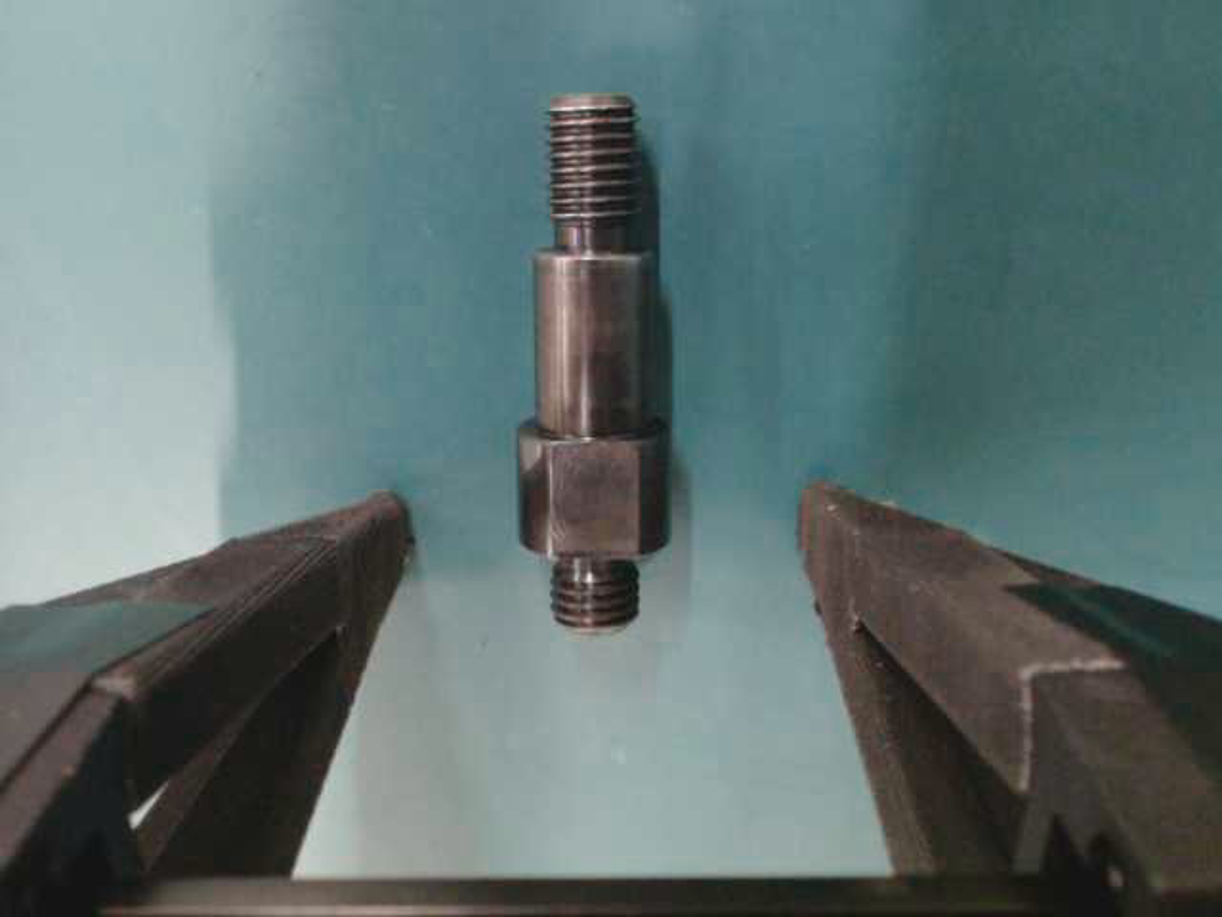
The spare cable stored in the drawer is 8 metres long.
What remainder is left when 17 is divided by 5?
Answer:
Dividing 17 by 5 leaves a remainder of 2.
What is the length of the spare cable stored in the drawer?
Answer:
8 metres
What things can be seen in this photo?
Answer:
A metal part lies on a blue-green surface between two dark gripper fingers.
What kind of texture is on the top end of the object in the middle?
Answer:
Ridged screw threads
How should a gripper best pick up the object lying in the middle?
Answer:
Grip its middle section from both sides
